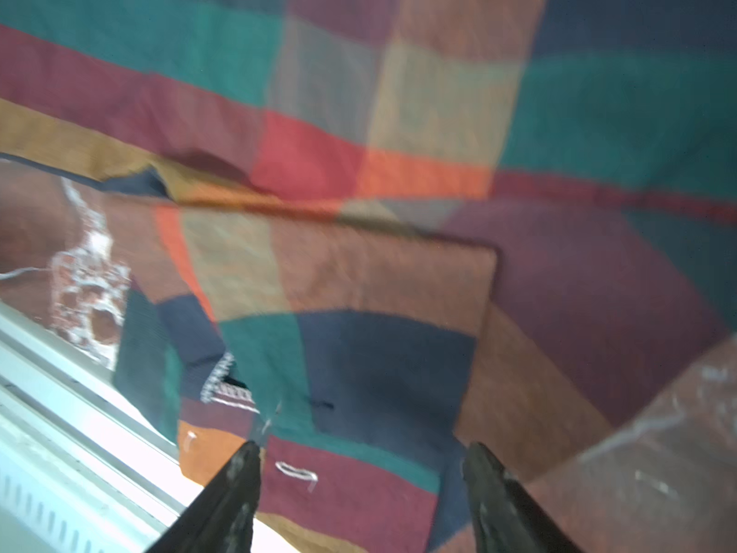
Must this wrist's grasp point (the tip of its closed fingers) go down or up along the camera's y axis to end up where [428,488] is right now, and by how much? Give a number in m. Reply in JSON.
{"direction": "down", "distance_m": 0.037}

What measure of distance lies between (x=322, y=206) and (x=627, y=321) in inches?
4.74

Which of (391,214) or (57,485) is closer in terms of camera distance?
(391,214)

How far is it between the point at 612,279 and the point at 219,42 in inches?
7.10

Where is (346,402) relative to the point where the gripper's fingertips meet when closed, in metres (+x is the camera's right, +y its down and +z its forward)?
(-0.006, 0.001, 0.043)

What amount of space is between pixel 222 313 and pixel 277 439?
0.199ft

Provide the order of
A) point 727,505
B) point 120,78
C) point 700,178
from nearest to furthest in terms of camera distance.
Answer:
point 700,178
point 727,505
point 120,78

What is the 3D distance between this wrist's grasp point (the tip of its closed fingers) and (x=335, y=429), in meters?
0.050

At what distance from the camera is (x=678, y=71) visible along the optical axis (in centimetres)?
9.1

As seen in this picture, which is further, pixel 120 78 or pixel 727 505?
pixel 120 78

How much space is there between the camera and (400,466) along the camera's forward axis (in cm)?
13.9

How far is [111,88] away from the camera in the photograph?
0.499 ft

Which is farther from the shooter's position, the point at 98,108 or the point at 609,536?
the point at 98,108

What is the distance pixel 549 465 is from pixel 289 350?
118mm

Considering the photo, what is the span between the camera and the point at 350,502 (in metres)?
0.143

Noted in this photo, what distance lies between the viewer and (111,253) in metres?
0.172

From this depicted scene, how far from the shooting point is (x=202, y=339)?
14.4 centimetres

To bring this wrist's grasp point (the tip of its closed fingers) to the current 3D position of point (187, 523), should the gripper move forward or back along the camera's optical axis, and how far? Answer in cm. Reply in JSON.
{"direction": "back", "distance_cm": 3.1}

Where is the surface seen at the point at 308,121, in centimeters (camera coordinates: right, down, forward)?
(-2.5, -6.0, 12.8)

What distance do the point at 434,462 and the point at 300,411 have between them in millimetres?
63

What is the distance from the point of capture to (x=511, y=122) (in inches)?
4.21

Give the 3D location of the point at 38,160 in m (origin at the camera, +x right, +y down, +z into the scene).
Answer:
(-0.188, -0.062, 0.171)

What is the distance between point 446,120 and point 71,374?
9.99 inches

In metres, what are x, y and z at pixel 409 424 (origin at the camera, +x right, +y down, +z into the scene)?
(0.018, 0.060, 0.136)

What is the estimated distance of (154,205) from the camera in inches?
5.11

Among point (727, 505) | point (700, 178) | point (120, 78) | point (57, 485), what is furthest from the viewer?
point (57, 485)

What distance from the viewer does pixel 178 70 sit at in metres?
0.142
